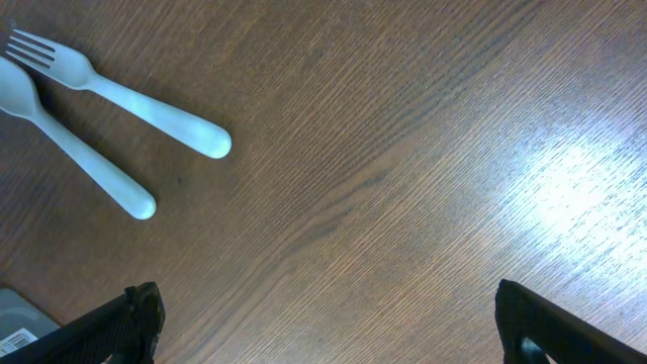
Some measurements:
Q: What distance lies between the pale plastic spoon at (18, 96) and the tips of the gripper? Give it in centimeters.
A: 26.7 cm
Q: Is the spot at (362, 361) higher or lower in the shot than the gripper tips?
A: lower
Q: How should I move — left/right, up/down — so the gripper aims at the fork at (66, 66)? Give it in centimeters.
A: 17.6 cm left, 5.0 cm up
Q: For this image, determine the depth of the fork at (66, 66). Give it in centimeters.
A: 22.3 cm
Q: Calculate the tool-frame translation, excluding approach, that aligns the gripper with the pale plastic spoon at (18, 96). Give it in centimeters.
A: 21.3 cm left, 3.0 cm up
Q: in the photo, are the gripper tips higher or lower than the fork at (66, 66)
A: lower
